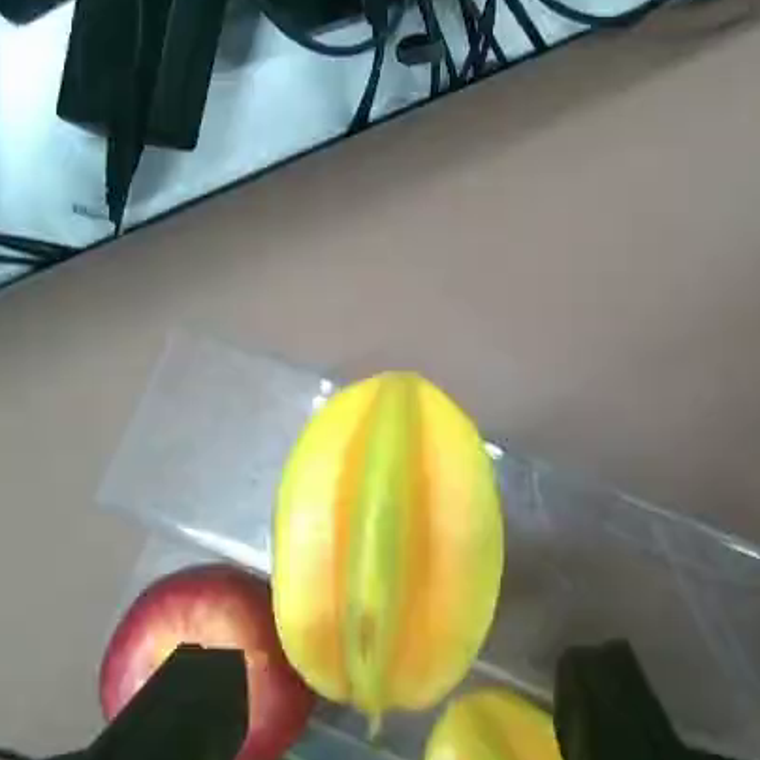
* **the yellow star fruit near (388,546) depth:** 19.9 centimetres
